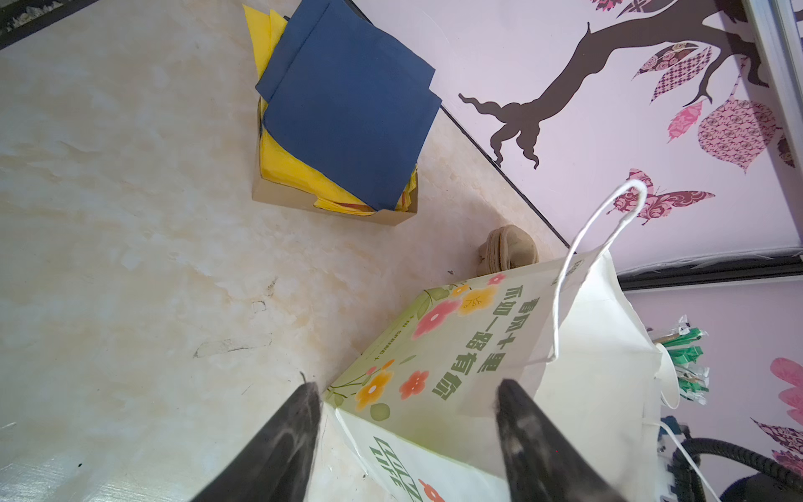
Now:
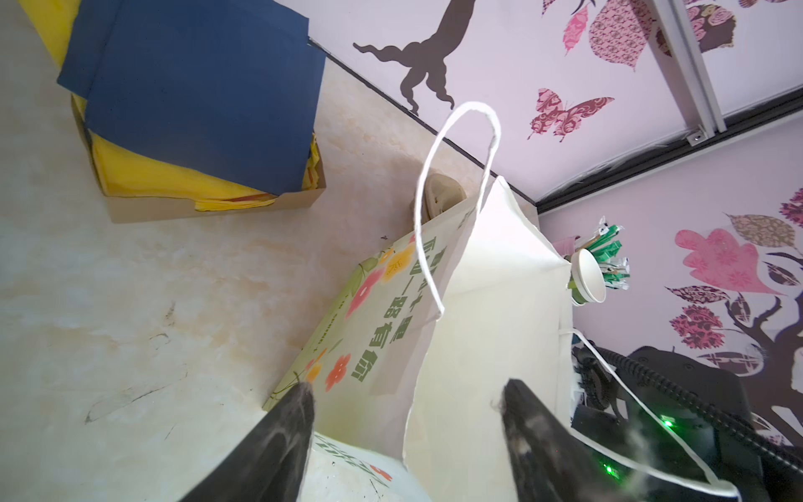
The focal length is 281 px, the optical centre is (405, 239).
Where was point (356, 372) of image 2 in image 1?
[438, 389]
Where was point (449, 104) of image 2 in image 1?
[534, 163]
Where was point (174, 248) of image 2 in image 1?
[287, 232]
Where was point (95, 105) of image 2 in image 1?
[272, 109]
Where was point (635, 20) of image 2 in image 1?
[756, 124]
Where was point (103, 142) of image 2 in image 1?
[268, 137]
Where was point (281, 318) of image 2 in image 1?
[351, 320]
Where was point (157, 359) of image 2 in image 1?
[253, 322]
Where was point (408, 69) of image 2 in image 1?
[502, 124]
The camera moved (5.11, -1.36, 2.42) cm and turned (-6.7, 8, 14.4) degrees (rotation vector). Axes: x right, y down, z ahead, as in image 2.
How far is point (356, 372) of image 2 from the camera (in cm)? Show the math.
Match in image 1: (438, 389)
Lens distortion: small, but non-square pixels can throw off triangulation
Depth ≈ 19.3 cm
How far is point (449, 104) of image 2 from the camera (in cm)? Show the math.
Match in image 1: (534, 163)
Lens distortion: small, but non-square pixels can throw off triangulation
Depth ≈ 65.8 cm
